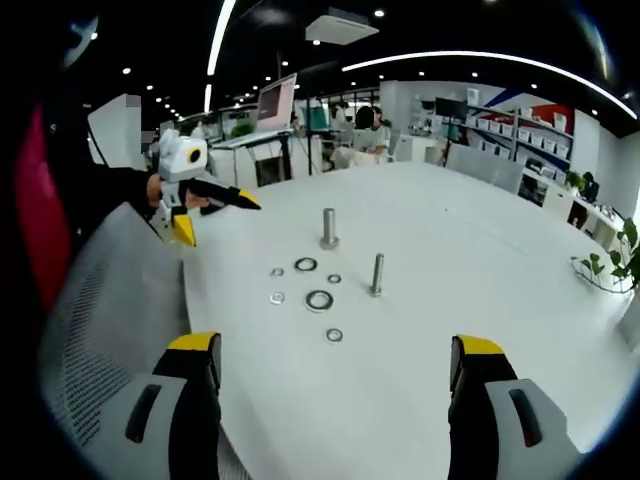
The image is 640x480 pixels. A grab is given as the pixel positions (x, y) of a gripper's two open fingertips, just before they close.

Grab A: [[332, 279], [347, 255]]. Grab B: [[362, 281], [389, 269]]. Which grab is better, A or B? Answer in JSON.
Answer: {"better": "B", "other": "misses"}

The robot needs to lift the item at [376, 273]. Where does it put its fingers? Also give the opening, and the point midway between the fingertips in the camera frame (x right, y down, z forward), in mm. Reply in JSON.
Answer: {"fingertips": [[359, 271], [394, 279]], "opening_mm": 44, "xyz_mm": [60, 37, 251]}

